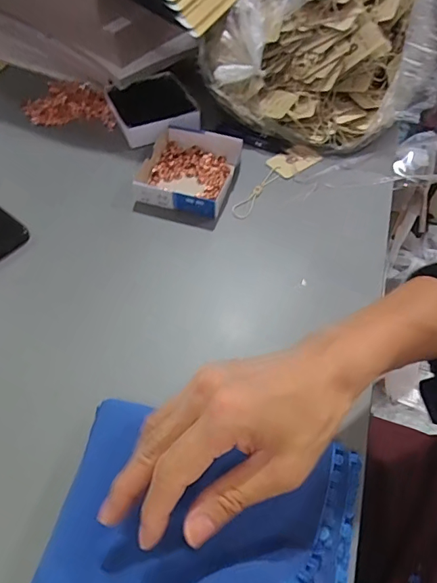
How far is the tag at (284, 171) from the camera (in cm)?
54.3
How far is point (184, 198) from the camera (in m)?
0.513
